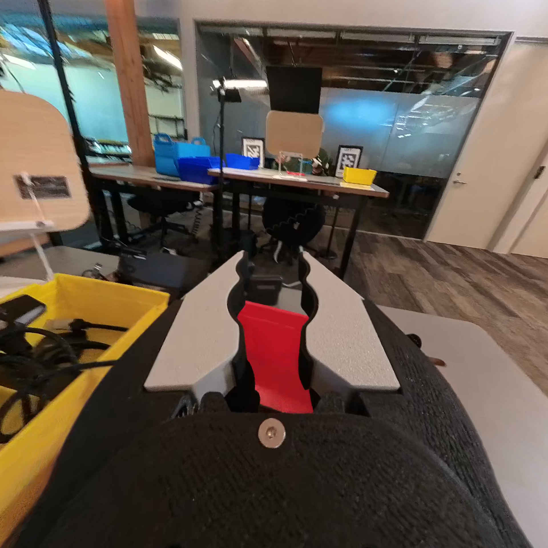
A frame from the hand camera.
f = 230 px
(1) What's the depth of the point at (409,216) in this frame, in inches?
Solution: 141 inches
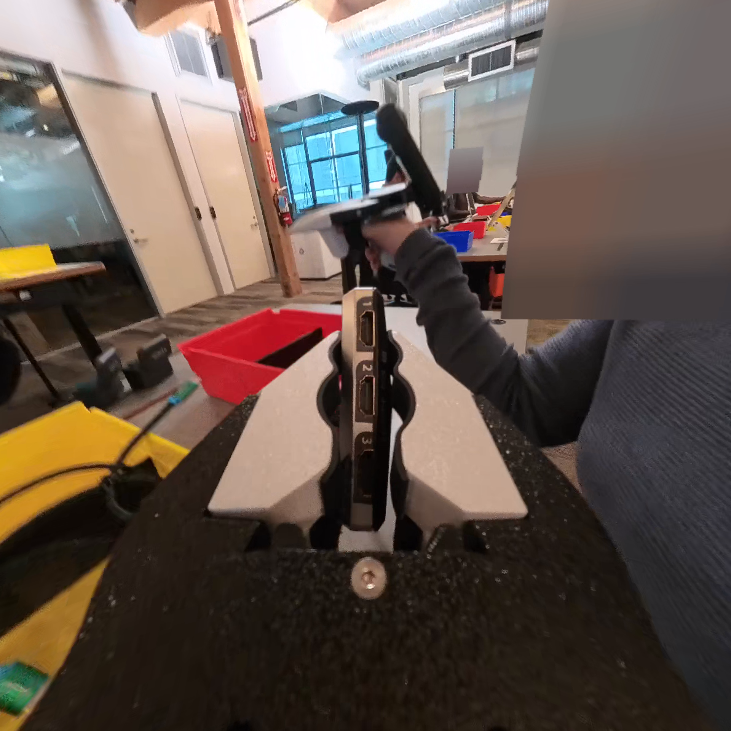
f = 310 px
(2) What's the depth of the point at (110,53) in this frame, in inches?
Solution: 122 inches
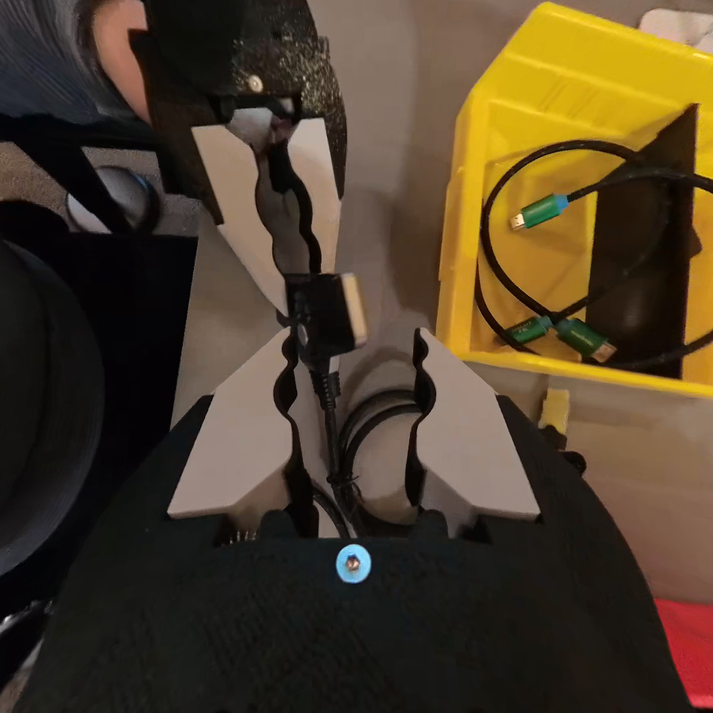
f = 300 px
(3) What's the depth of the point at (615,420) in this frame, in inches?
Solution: 11 inches
